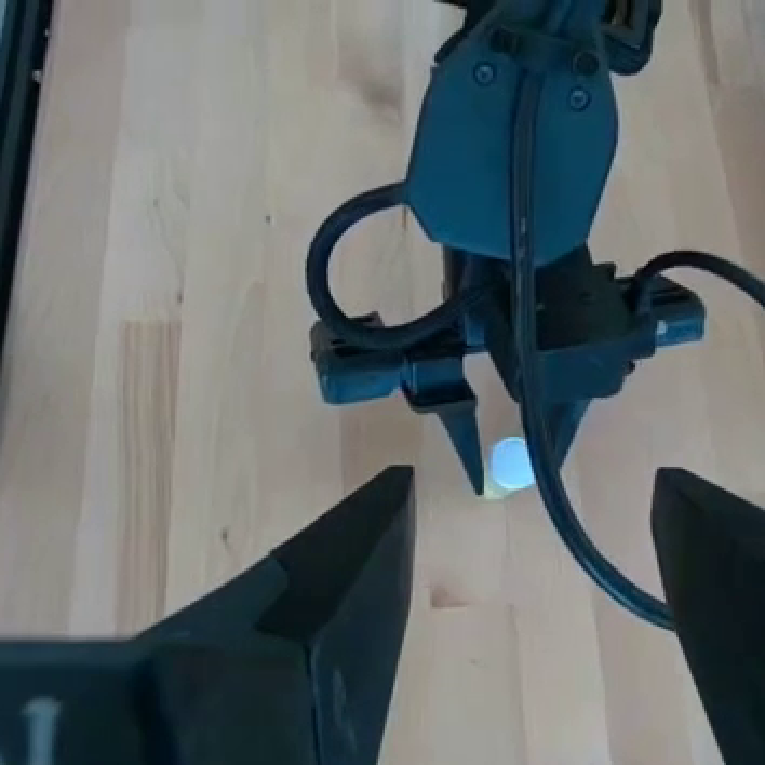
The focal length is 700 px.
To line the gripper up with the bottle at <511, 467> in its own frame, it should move 1.2 centimetres right and 11.2 centimetres down.
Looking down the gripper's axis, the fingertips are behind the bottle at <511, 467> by 22.7 centimetres.
